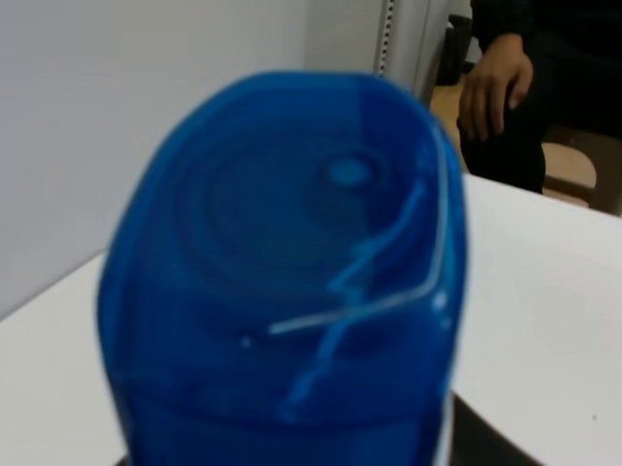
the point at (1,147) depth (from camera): 29 cm
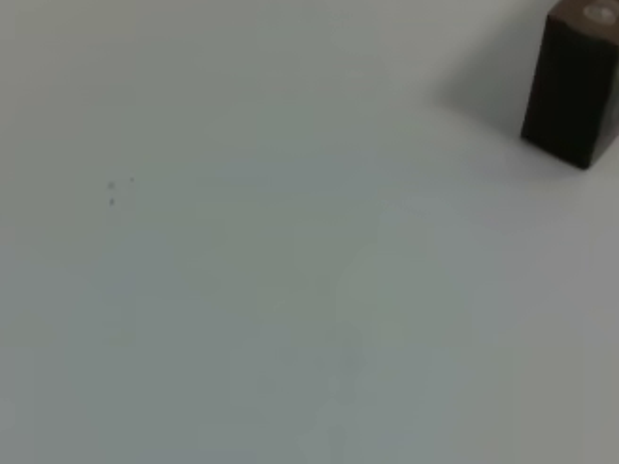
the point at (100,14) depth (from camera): 55 cm
